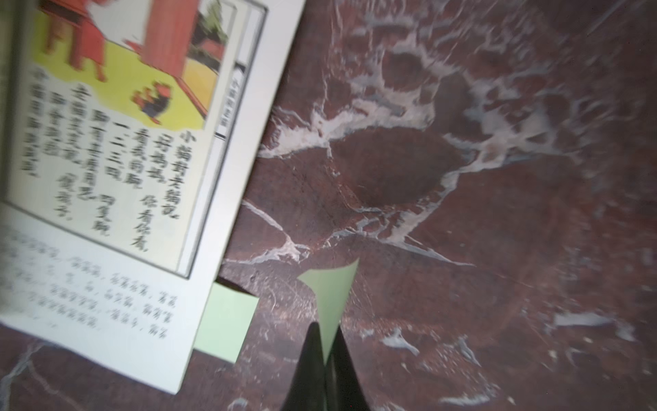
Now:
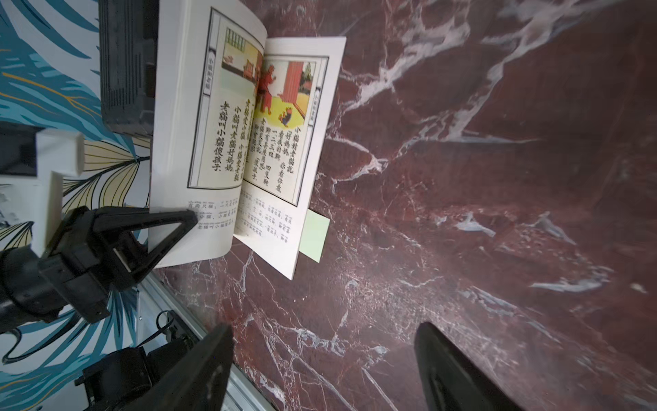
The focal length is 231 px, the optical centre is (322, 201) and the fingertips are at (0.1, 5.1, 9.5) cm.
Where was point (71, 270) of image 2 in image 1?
out of view
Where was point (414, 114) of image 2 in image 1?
[353, 197]
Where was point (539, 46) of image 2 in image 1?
[493, 169]
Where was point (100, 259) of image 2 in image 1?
out of view
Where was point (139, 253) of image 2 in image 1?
out of view
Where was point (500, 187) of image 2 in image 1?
[432, 306]
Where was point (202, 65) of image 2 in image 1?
out of view
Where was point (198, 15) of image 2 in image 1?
out of view
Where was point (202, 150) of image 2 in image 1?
out of view
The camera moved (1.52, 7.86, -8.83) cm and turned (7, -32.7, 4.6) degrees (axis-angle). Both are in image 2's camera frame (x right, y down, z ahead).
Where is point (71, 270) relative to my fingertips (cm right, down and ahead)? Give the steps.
Same point in image 1: out of view, so can't triangulate
Depth ≈ 17.2 cm
Right of the camera ≈ -18.8 cm
Down from the camera ≈ 4.8 cm
From the fingertips = (right, down, depth) − fingertips = (-18.8, 4.8, 17.2) − (0.1, 5.1, 9.5) = (-18.9, -0.3, 7.7) cm
Between the fingers? no
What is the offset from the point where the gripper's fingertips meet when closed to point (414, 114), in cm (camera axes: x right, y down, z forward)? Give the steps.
Same point in image 1: (353, 197)
Lens distortion: small
With the camera's turn undone = (353, 197) rotated by (-7, 32.7, -4.6) degrees = (520, 219)
Disparity in x = 520 − 414 = 106 px
Pixels from centre = 520 − 322 = 198 px
Depth = (focal length × move right − pixels from centre × move ahead) / disparity = (231 × 1.52 − 198 × (-8.83)) / 106 = (351.12 − (-1748.34)) / 106 = 2099.46 / 106 = 19.8 cm
Right of the camera ≈ 7.9 cm
Down from the camera ≈ -7.0 cm
From the fingertips = (right, down, depth) − fingertips = (7.9, -7.0, 19.8) − (0.1, 5.1, 9.5) = (7.8, -12.1, 10.3) cm
Between the fingers? no
